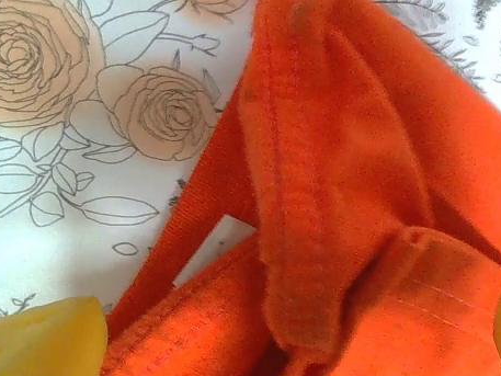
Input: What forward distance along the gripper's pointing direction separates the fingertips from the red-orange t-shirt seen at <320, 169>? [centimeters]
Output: 2.5 cm.
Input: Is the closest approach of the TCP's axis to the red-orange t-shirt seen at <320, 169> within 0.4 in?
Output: No.
